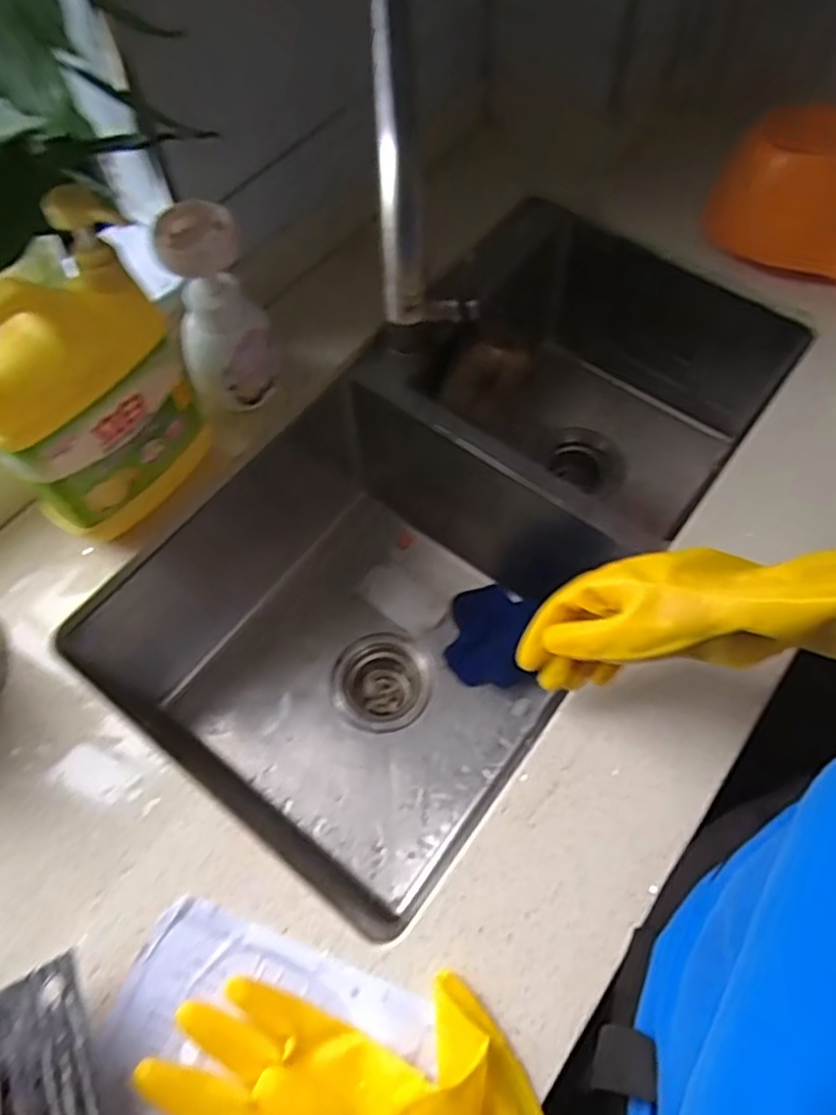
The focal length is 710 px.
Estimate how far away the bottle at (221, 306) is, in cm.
58.9
